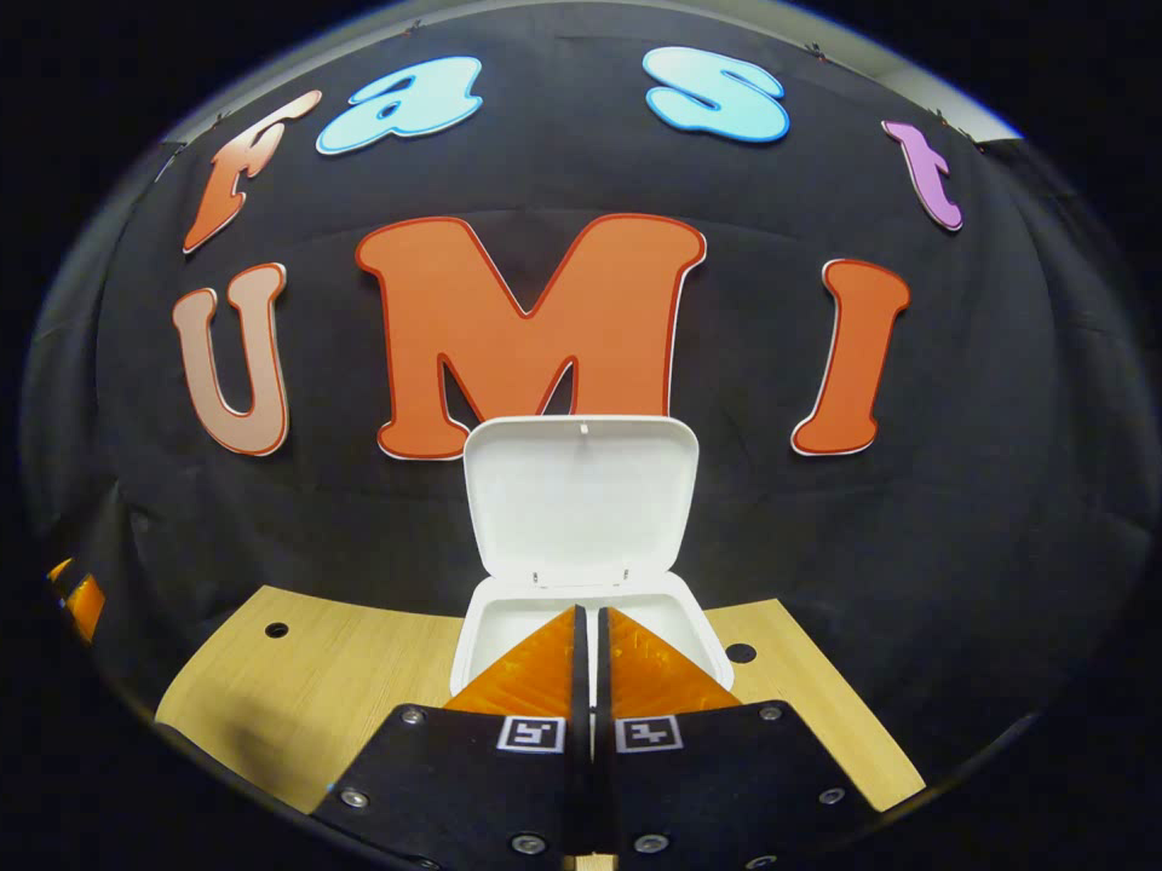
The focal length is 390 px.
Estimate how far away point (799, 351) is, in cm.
39.9
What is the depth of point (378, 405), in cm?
39.1
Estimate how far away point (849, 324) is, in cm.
38.3
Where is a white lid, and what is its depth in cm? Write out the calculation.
Position in the image: (580, 479)
Endpoints: (469, 500), (690, 500)
Apparent size = 690 - 469 = 221 px
Real size ≈ 20.5 cm
Distance from the camera = focal length * real size / apparent size = 390 * 20.5 / 221 = 36.2 cm
